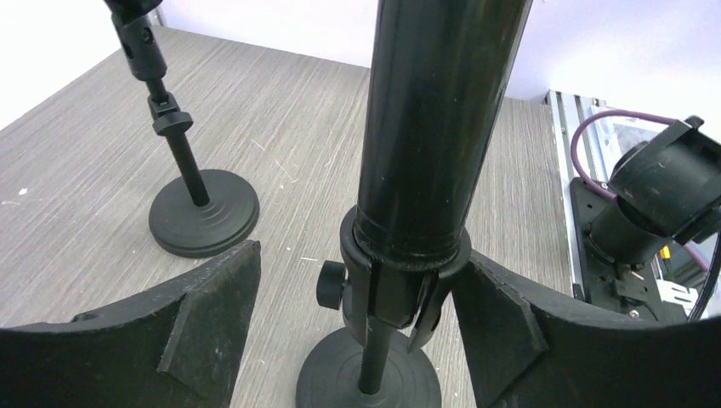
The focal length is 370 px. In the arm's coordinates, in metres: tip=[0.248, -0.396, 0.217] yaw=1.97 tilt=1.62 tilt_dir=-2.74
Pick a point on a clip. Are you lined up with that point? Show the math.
Clip: at (359, 285)
Spot straight below the gripper: (354, 250)
Gap right in the image: about 0.001 m
Gap up in the image: about -0.030 m
Image right, in the arm's axes = (cos(yaw), sin(yaw)) = (cos(1.97), sin(1.97)) = (-0.389, 0.921)
Image up, in the arm's axes = (-sin(yaw), cos(yaw)) = (-0.921, -0.389)
Move = gap right * image right + gap up * image up = 0.001 * (-0.389, 0.921) + (-0.030) * (-0.921, -0.389) = (0.027, 0.013) m
Target = tip + move = (0.248, -0.396) + (0.027, 0.013) = (0.275, -0.383) m
Distance to move = sqrt(0.027^2 + 0.013^2) = 0.030 m
Lined up (within 0.02 m)? 0.030 >= 0.02, so no
